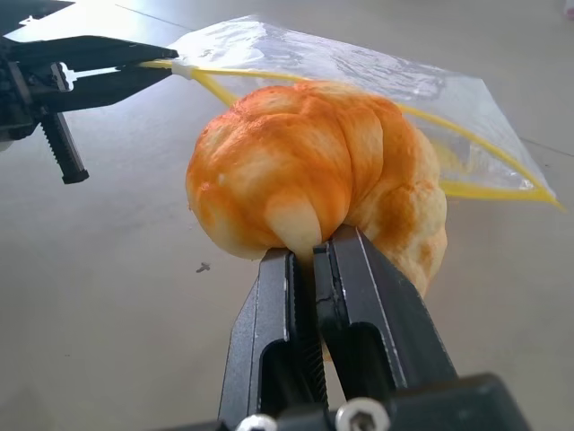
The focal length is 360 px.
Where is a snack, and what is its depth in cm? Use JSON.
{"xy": [309, 176], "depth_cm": 8.1}
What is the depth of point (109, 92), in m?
0.20
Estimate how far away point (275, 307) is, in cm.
6.8
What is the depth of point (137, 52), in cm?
19.9
